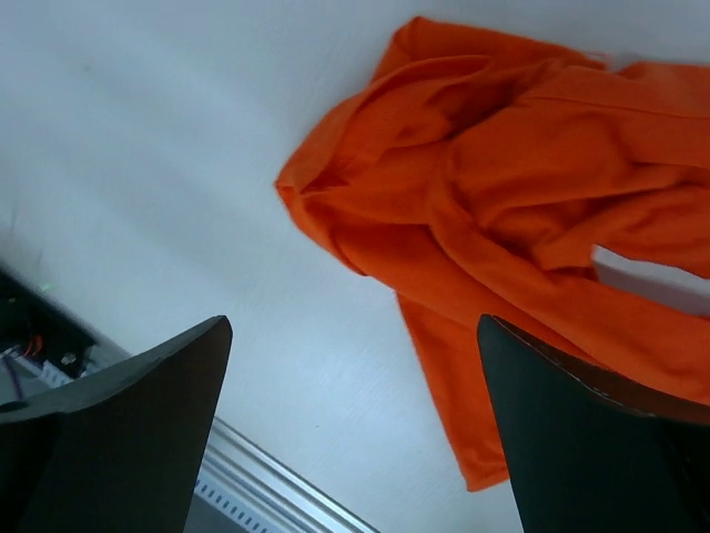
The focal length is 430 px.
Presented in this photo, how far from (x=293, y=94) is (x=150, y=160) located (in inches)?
5.96

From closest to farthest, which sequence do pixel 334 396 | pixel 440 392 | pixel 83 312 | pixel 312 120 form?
pixel 312 120, pixel 440 392, pixel 334 396, pixel 83 312

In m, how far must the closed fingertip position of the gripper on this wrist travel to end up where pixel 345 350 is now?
0.247

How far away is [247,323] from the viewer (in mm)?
413

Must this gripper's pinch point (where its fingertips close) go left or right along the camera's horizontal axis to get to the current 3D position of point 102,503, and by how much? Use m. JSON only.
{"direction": "left", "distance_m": 0.045}

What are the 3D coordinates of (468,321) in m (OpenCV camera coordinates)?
(0.082, 0.036, 0.315)

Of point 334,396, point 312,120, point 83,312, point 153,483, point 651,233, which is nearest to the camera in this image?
point 153,483

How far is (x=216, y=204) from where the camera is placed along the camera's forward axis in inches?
14.81

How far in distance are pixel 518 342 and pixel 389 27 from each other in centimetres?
25.0

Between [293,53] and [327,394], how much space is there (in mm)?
295

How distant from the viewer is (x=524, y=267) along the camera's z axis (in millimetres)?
270

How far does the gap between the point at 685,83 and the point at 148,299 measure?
46.2 cm

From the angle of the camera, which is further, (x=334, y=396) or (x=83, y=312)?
(x=83, y=312)

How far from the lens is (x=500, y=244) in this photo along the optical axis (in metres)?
0.278

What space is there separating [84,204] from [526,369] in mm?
451

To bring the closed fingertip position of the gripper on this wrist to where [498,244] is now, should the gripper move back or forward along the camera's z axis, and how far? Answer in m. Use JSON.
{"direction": "forward", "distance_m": 0.130}

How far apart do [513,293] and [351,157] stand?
0.136 metres

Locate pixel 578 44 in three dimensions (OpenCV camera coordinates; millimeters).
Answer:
(135, -138, 260)

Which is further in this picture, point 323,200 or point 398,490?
point 398,490

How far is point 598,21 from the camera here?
0.253 m

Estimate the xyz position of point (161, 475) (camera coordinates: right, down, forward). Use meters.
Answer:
(-0.045, 0.047, 0.100)

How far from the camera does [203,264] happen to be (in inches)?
15.92

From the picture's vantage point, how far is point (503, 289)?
280 mm

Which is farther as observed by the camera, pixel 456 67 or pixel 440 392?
pixel 440 392

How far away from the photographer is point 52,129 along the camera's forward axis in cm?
40.2

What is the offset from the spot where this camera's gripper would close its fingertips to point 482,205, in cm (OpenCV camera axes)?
(8.0, -5.9, 12.0)

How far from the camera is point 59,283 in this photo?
47.5 cm
